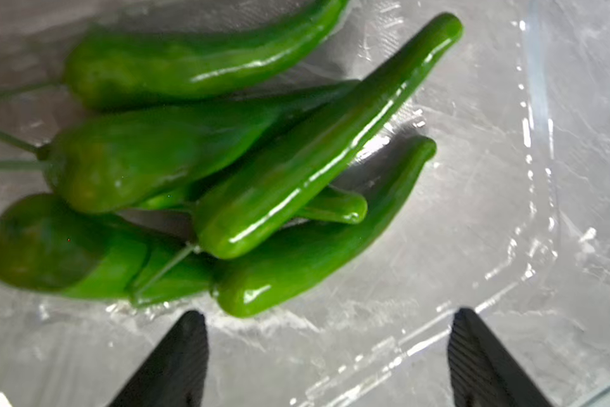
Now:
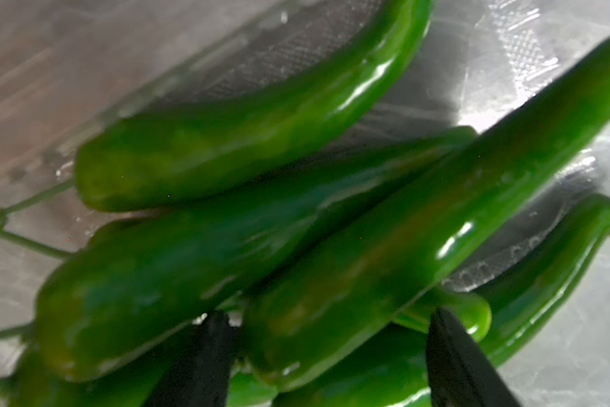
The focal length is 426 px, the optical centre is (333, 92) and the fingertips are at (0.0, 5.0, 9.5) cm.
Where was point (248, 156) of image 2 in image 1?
[227, 73]
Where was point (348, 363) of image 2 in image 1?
[270, 243]
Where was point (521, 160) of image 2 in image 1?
[393, 83]
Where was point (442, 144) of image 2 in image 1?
[339, 89]
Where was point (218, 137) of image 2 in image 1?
[205, 55]
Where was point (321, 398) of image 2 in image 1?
[247, 272]
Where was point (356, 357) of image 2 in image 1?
[276, 239]
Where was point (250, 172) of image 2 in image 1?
[219, 88]
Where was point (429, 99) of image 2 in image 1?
[330, 62]
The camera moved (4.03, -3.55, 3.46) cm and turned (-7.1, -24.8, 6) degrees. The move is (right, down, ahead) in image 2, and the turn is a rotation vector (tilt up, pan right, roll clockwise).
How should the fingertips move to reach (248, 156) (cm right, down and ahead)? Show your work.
Match in image 1: (227, 73)
Lens distortion: small
Corrected for the turn = (227, 73) rotated by (7.1, 24.8, -6) degrees = (410, 21)
Parallax in x = 410 - 248 = 162 px
Pixels from centre = 410 - 333 = 77 px
Depth = (focal length · move right - pixels from centre · move ahead) / parallax = (426 · 4.03 - 77 · 3.46) / 162 = (1716.78 - 266.42) / 162 = 1450.36 / 162 = 9.0 cm
Right of the camera = (x - centre x) · depth / focal length = (248 - 333) · 9.0 / 426 = -1.8 cm
Down from the camera = (y - centre y) · depth / focal length = (156 - 92) · 9.0 / 426 = 1.4 cm
From the fingertips = (right, down, depth) - fingertips = (-1.8, 1.4, 9.0) - (0.0, 5.0, 9.5) = (-1.8, -3.6, -0.5) cm
Is that point where the fingertips would close? no
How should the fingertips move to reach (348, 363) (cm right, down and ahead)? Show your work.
Match in image 1: (270, 243)
Lens distortion: small
Corrected for the turn = (270, 243) rotated by (7.1, 24.8, -6) degrees = (471, 186)
Parallax in y = 186 - 363 = -177 px
Pixels from centre = 186 - 92 = 94 px
Depth = (focal length · move down - pixels from centre · move ahead) / parallax = (426 · (-3.55) - 94 · 3.46) / (-177) = (-1512.3 - 325.24) / (-177) = -1837.54 / (-177) = 10.4 cm
Right of the camera ≈ 0.4 cm
Down from the camera ≈ 6.2 cm
From the fingertips = (right, down, depth) - fingertips = (0.4, 6.2, 10.4) - (0.0, 5.0, 9.5) = (0.4, 1.2, 0.9) cm
Is that point where the fingertips would close? maybe
